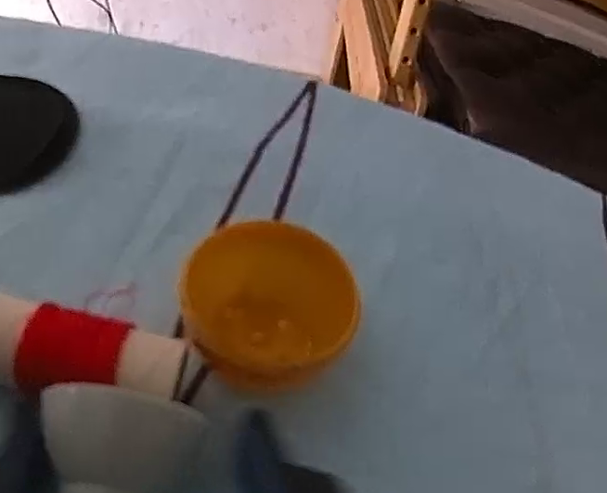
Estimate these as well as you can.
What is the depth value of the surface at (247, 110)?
20.6 centimetres
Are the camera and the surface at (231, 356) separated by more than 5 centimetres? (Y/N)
Y
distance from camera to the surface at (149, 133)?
18.7 centimetres
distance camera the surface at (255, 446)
10.3 centimetres
